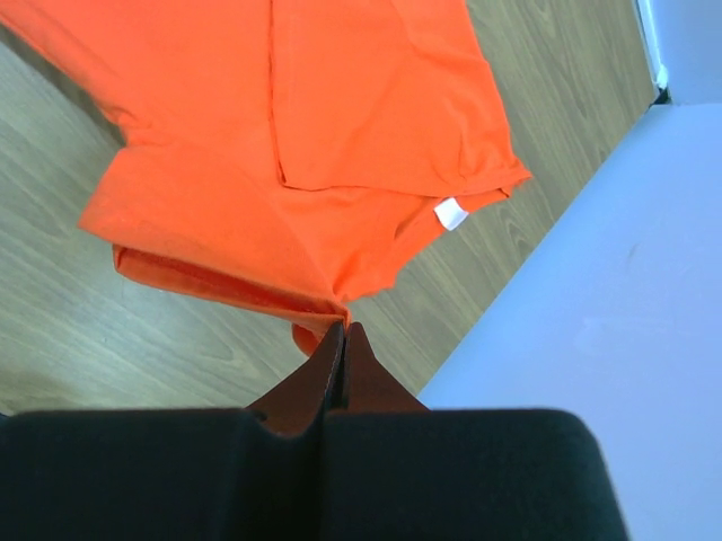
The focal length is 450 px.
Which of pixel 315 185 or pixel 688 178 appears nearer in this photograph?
pixel 315 185

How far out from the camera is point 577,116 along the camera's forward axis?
1.684ft

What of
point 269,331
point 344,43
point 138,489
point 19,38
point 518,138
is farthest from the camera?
point 518,138

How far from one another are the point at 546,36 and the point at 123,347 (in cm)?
49.0

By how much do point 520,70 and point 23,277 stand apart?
462mm

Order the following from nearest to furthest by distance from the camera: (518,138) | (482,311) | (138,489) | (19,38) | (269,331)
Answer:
(138,489)
(19,38)
(269,331)
(518,138)
(482,311)

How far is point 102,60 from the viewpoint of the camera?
268 millimetres

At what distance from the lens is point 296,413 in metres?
0.077

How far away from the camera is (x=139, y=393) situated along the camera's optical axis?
0.331m

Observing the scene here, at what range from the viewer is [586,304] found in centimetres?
49.7

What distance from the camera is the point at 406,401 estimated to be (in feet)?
0.272

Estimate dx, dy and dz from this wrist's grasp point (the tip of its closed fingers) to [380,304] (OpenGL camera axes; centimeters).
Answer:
(2.2, -1.1, -28.1)

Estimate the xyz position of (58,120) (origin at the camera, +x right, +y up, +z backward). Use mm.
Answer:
(-184, 93, -265)

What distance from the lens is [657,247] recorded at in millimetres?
496

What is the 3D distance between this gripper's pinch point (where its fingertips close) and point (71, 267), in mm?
233

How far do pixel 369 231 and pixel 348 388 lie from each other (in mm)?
304

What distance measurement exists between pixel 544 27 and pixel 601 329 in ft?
1.052

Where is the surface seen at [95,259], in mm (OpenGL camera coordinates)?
(-178, 9, -294)

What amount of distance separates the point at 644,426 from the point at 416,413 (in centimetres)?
45.6

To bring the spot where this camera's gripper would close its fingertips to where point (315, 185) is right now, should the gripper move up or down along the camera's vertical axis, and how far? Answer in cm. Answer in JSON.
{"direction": "up", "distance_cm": 8.8}

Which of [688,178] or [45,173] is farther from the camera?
[688,178]

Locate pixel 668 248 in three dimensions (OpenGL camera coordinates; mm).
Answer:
(338, 28, -488)

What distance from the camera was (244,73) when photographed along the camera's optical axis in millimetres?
311

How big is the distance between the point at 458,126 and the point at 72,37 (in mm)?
298

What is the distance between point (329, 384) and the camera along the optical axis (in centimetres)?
9.3

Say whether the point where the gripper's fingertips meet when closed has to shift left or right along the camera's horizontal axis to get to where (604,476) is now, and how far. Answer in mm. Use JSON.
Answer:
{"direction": "right", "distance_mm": 22}
